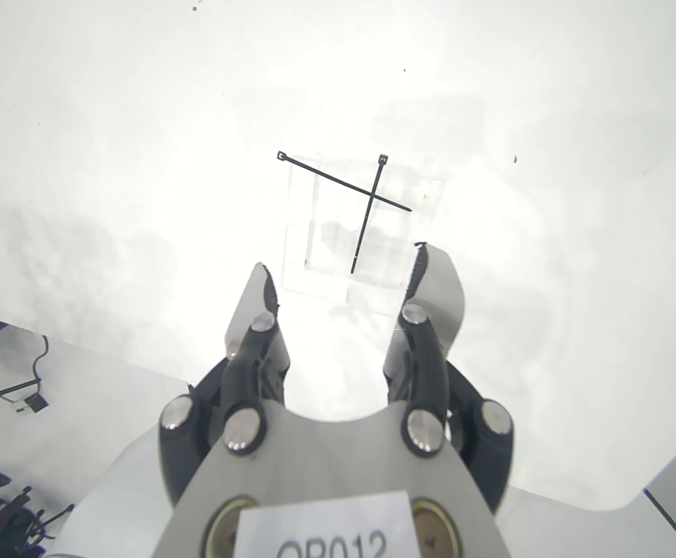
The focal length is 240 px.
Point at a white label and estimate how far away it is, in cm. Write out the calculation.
Position in the image: (374, 526)
Endpoints: (238, 524), (413, 524)
Size in pixels = 413 − 238 = 175 px
Actual size ≈ 3.3 cm
Depth = focal length × actual size / size in pixels = 240 × 3.3 / 175 = 4.5 cm
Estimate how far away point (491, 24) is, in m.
0.137
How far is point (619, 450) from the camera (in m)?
0.204
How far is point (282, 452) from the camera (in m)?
0.054
